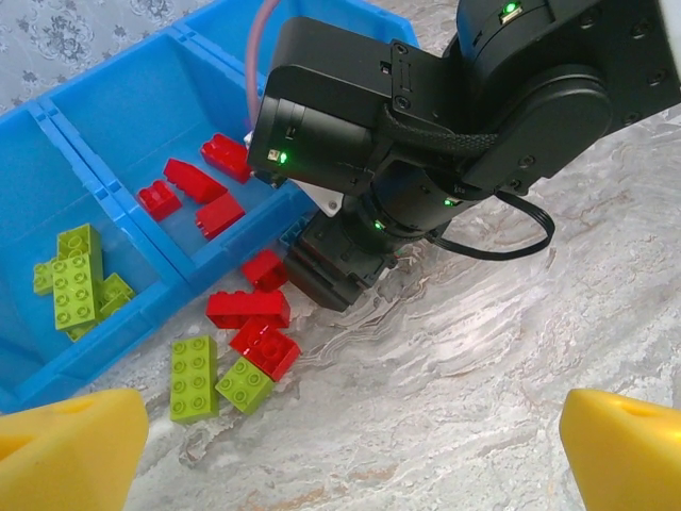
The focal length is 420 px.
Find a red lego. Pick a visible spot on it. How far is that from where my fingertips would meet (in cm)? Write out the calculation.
Where the fingertips would meet: at (351, 413), depth ≈ 9.3 cm
Red lego: at (183, 175), depth ≈ 42.8 cm
Ahead = object depth - fingertip depth = 42.8 - 9.3 = 33.5 cm
Right of the fingertips ≈ -16.8 cm
Down from the fingertips ≈ -11.8 cm
Total distance = √(ahead² + right² + down²) = √(33.5² + (-16.8)² + (-11.8)²) = 39.3 cm
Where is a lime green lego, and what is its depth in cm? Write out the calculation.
Location: (245, 385)
Opposite edges: (228, 371), (262, 401)
Span in pixels = √((262 - 228)² + (401 - 371)²) = 45 px
Real span ≈ 3.6 cm
Distance from the camera = focal length · real span / span in pixels = 420 · 3.6 / 45 = 33.6 cm
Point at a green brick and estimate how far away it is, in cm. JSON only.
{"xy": [77, 300], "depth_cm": 35.3}
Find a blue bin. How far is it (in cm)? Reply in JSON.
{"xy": [50, 192], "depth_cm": 44.3}
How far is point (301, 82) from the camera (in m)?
0.170
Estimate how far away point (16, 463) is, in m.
0.061
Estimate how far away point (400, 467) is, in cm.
29.7
